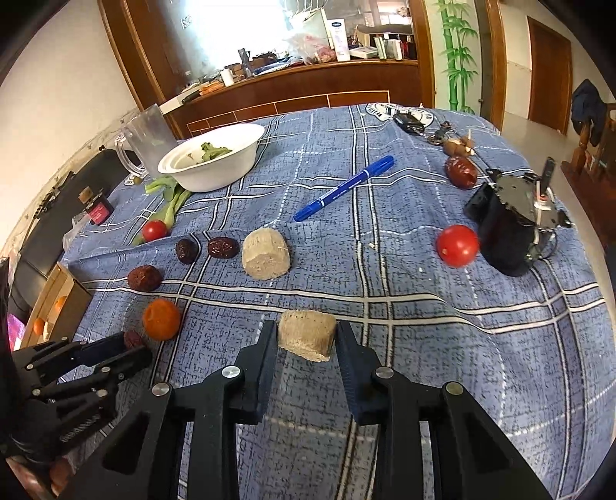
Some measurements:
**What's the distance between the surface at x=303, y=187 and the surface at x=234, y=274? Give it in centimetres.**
Roughly 11.5 centimetres.

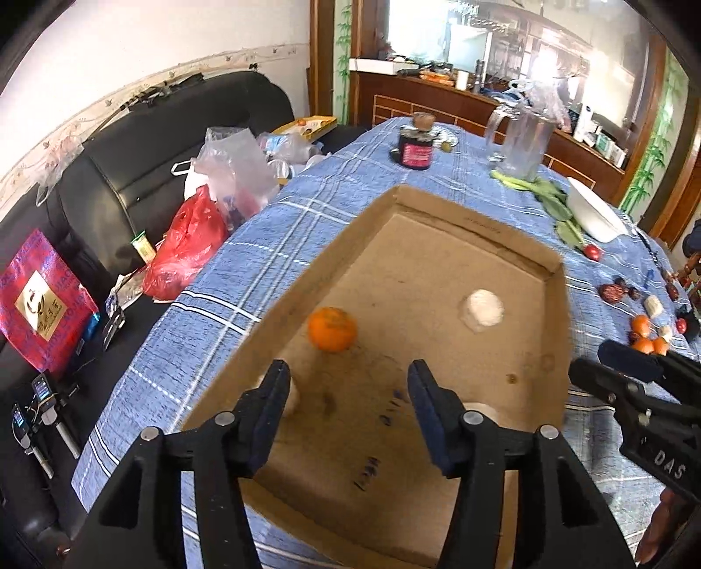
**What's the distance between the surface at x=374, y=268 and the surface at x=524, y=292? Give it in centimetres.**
Roughly 15.7 centimetres.

